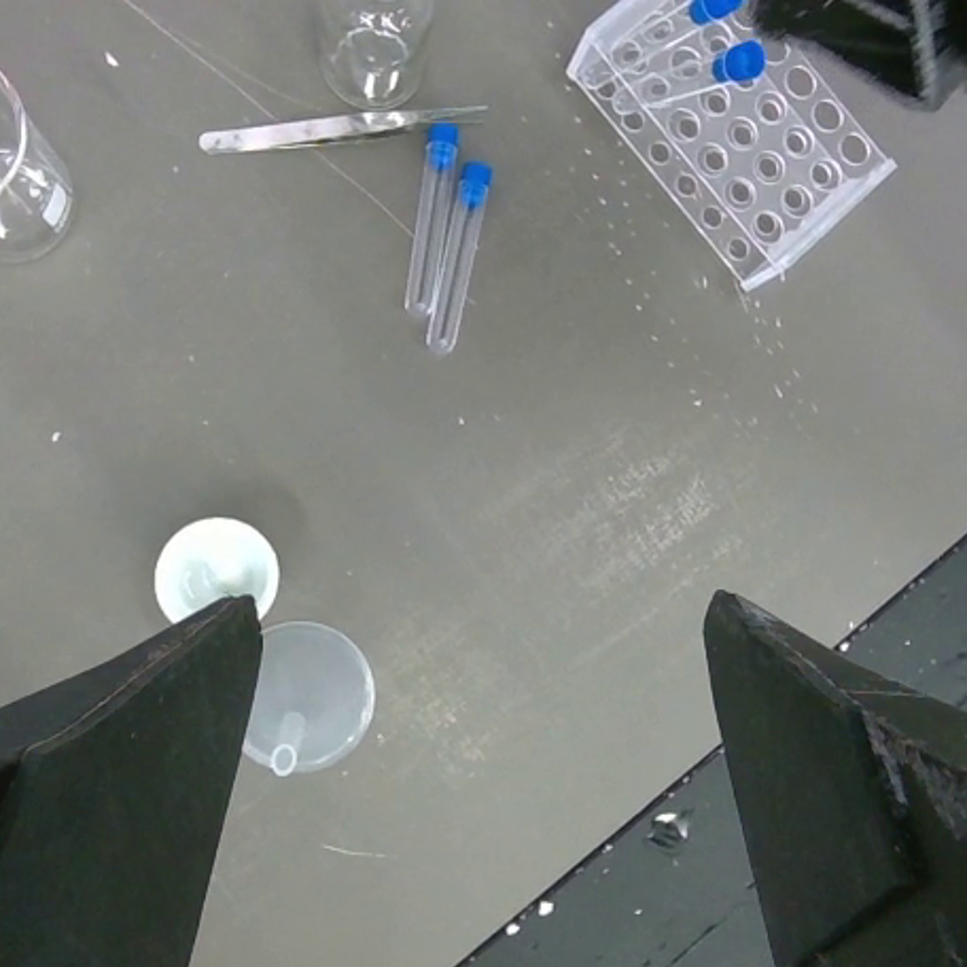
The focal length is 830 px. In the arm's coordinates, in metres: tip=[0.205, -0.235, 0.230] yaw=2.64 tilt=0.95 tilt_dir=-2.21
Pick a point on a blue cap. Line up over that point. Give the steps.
Blue cap: pixel (743, 62)
Spot straight below the gripper: (398, 586)
Gap right in the image ≈ 0.122 m
Gap up in the image ≈ 0.195 m
Image right, in the arm's axes = (cos(yaw), sin(yaw)) = (cos(2.64), sin(2.64)) = (-0.877, 0.481)
Image up, in the arm's axes = (-sin(yaw), cos(yaw)) = (-0.481, -0.877)
Move = gap right × image right + gap up × image up = 0.122 × (-0.877, 0.481) + 0.195 × (-0.481, -0.877) = (-0.201, -0.112) m
New position = tip + move = (0.205, -0.235) + (-0.201, -0.112) = (0.004, -0.347) m
Length of the move = √((-0.201)² + (-0.112)²) = 0.230 m
Lined up already (within 0.02 m)? 0.230 ≥ 0.02, so no
